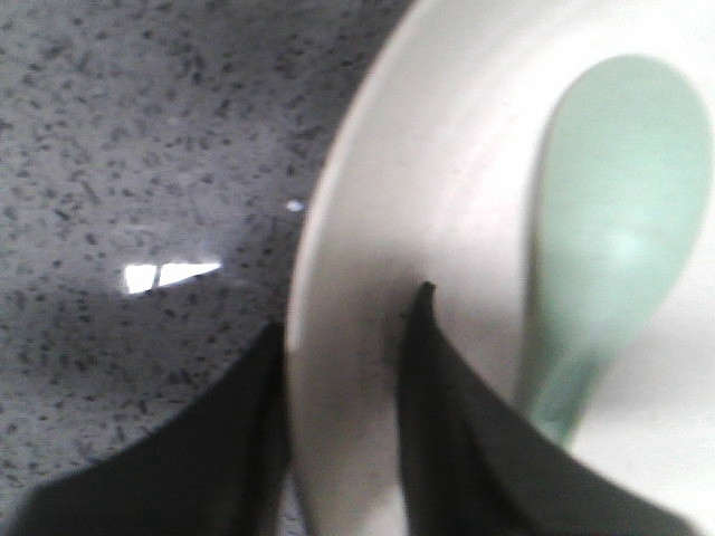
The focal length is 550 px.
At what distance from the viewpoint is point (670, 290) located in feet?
0.46

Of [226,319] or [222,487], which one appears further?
[226,319]

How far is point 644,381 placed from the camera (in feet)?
0.47

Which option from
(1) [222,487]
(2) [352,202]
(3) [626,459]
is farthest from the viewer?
(3) [626,459]

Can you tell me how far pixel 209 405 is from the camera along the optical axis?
0.09 metres

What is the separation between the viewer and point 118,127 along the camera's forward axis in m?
0.12

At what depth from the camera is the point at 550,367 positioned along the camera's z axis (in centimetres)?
13.8

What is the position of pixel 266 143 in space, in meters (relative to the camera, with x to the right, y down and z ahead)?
(-0.021, -0.023, 0.125)

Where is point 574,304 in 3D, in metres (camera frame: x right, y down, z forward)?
(0.053, 0.015, 0.135)

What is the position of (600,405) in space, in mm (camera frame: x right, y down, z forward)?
(62, 42, 142)

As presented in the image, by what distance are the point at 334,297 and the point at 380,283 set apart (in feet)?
0.04

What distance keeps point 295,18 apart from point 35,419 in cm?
11.0

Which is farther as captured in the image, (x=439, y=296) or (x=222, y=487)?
(x=439, y=296)

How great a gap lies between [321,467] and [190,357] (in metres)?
0.04

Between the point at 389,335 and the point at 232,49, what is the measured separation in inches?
2.90

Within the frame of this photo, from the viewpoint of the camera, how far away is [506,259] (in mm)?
134

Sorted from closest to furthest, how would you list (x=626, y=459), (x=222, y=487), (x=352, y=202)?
1. (x=222, y=487)
2. (x=352, y=202)
3. (x=626, y=459)

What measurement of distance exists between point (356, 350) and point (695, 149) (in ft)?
0.31

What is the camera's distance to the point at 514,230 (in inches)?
5.25

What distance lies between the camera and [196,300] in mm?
128

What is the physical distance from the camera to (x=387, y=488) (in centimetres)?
12.9

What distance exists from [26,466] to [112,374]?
0.099ft
